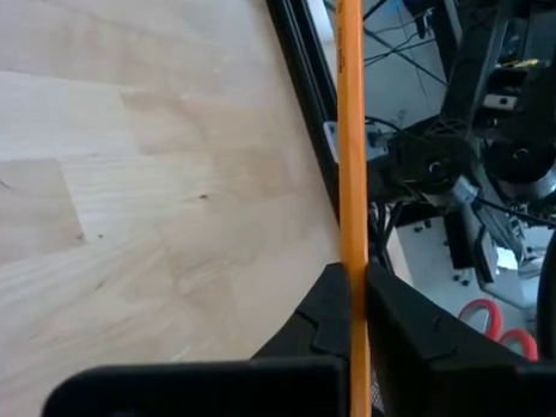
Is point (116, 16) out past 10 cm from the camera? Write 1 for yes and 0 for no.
1
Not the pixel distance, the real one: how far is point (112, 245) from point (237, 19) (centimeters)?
27.3 cm
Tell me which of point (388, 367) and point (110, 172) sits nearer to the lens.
point (388, 367)
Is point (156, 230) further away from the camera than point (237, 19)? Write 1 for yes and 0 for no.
0
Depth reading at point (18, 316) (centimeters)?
18.5 cm
